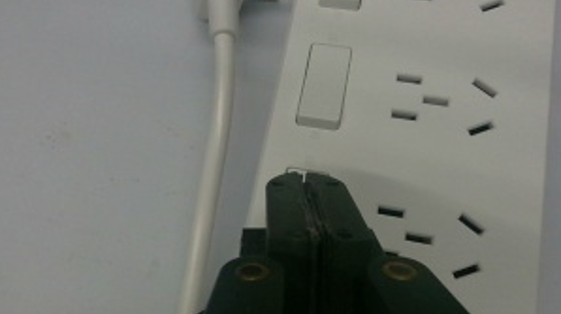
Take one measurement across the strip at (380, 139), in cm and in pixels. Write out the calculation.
Physical size ≈ 8.4 cm
Endpoints: (268, 132), (544, 150)
Size in the image = √((544 − 268)² + (150 − 132)²) = 277 px
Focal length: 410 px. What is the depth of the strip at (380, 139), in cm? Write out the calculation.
Distance from the camera = focal length × physical size ÷ size in the image = 410 × 8.4 ÷ 277 = 12.4 cm
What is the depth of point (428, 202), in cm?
12.3
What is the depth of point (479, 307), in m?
0.115
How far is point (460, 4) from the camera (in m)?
0.136
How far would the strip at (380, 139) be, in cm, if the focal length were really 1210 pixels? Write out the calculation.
Distance from the camera = focal length × physical size ÷ size in the image = 1210 × 8.4 ÷ 277 = 36.7 cm
